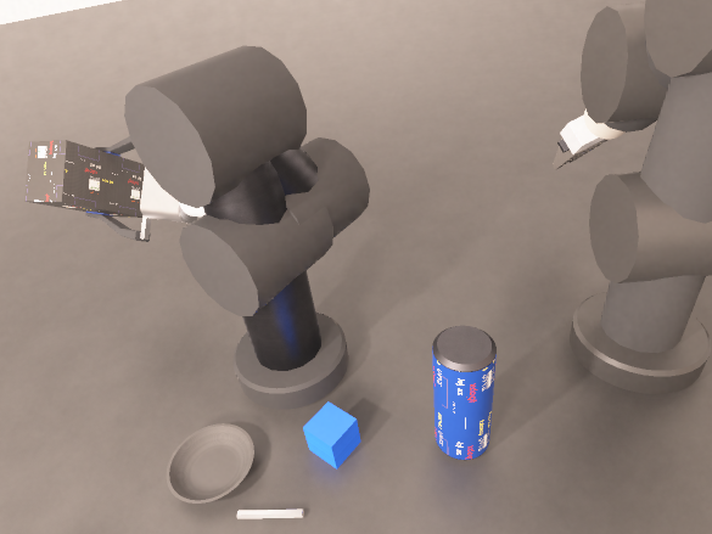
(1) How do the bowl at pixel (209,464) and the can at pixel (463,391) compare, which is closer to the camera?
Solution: Depth-wise, of the bowl at pixel (209,464) and the can at pixel (463,391), the nearer is the can.
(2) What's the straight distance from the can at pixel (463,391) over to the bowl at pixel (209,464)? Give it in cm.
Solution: The Euclidean distance from the can at pixel (463,391) to the bowl at pixel (209,464) measures 27.1 centimetres.
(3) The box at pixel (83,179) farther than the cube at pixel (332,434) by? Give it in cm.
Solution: The difference in camera distance, the box at pixel (83,179) minus the cube at pixel (332,434), is 12.9 centimetres.
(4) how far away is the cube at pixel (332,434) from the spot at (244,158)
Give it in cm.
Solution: From the spot at (244,158) to the cube at pixel (332,434) it is 26.6 centimetres.
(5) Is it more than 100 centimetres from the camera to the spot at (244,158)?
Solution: no
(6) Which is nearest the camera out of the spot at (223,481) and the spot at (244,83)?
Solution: Comparing the spot at (223,481) with the spot at (244,83), the nearer to the camera is the spot at (244,83).
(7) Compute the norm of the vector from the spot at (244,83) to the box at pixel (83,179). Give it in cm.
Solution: The box at pixel (83,179) lies at a distance from the spot at (244,83) of about 32.1 centimetres.
